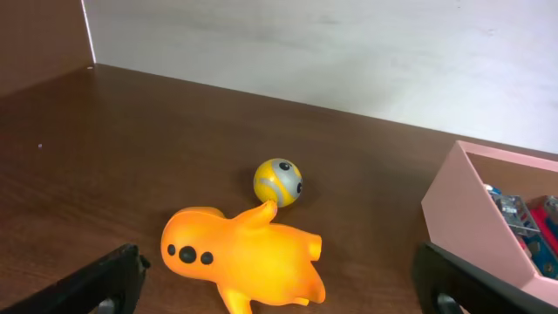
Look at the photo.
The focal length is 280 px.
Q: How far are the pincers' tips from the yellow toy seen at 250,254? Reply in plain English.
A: Approximately 135 mm.
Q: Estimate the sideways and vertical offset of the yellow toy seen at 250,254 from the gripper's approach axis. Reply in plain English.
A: You'd move 23 mm to the left and 94 mm down.
